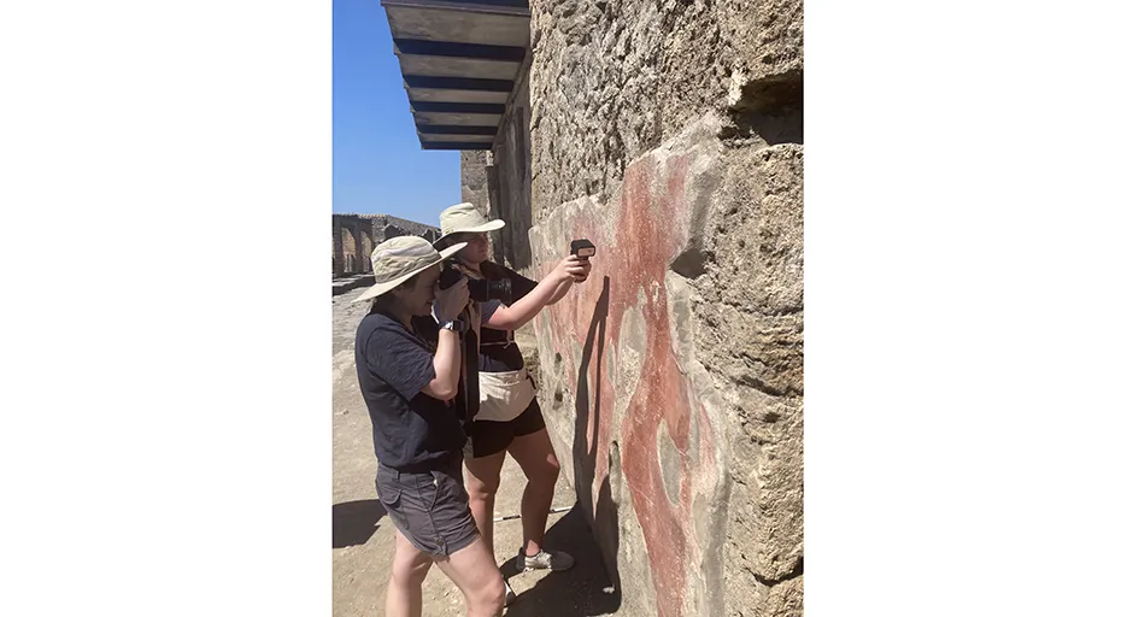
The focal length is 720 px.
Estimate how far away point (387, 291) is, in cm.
219.0
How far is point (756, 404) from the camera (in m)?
1.60
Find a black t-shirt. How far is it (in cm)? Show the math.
Pixel: (403, 397)
Opposite edges: (370, 313), (430, 468)
Span in pixels = √((430 - 370)² + (468 - 313)²) = 166 px
True span ≈ 52.0 cm
Depth = focal length × true span / span in pixels = 720 × 52.0 / 166 = 225.5 cm
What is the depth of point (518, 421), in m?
3.02
